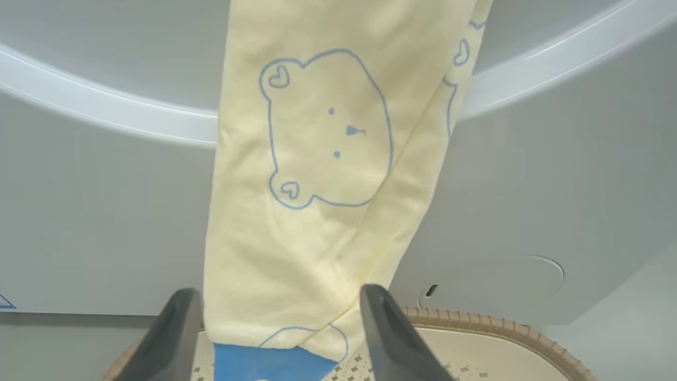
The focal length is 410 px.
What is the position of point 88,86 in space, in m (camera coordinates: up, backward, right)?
(0.049, -0.180, -0.114)

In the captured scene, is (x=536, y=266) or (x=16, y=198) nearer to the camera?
(x=16, y=198)

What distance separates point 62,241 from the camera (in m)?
0.256

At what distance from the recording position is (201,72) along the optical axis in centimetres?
18.4

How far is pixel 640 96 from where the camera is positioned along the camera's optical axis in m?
0.211

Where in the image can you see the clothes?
(316, 185)

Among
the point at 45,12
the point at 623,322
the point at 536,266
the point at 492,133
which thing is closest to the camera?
the point at 45,12

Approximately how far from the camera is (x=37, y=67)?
17.1cm

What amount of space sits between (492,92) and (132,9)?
15.7cm

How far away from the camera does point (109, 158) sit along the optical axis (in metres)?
0.201

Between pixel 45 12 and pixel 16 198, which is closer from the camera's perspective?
pixel 45 12

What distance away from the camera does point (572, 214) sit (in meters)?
0.287

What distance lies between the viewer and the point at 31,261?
10.70 inches

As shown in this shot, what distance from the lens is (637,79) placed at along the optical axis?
20.3 centimetres

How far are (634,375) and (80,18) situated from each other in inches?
22.86

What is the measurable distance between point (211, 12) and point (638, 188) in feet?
0.844

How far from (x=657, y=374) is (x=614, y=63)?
441 millimetres

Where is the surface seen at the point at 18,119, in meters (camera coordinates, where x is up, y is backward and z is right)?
(0.035, -0.177, -0.149)
